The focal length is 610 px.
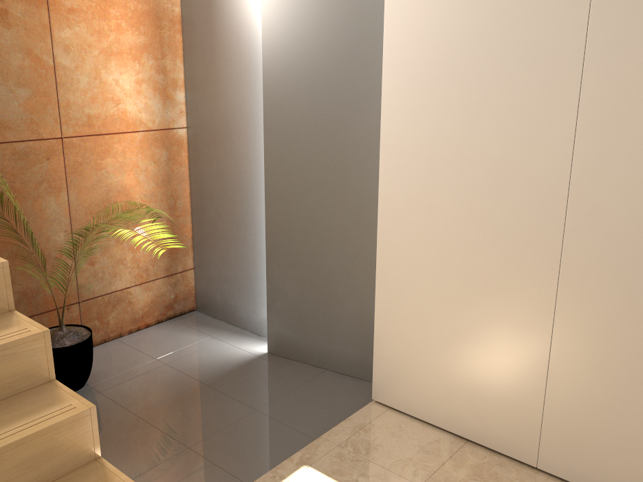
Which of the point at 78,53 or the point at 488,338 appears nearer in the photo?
the point at 488,338

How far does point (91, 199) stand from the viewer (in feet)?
11.0

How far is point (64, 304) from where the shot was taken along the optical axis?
9.87 ft

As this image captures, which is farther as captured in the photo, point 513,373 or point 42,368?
point 513,373

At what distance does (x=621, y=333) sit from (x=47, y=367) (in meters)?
1.94

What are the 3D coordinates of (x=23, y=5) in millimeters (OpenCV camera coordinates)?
(-1427, -1131, 2902)

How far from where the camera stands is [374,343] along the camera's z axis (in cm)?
284

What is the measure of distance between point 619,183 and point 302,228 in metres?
1.58

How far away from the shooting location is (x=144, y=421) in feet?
9.19

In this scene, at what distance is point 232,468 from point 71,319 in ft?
4.81

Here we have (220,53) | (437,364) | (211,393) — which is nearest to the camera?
(437,364)

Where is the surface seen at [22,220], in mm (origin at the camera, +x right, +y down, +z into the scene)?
(-1384, -96, 2807)

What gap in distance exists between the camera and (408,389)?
2.77 metres

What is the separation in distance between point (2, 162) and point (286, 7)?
157 centimetres

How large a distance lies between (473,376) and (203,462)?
1.17 meters

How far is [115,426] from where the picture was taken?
2754mm

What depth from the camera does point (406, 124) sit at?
2492mm

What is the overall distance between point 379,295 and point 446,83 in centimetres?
97

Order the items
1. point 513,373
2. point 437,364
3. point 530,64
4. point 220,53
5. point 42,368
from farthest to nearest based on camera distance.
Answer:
point 220,53, point 437,364, point 513,373, point 530,64, point 42,368

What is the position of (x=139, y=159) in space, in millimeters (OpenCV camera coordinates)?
(-1060, -478, 3546)

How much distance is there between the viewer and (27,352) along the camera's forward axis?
1.92 metres

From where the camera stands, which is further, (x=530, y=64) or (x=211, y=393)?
(x=211, y=393)

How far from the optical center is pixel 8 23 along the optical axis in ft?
9.40
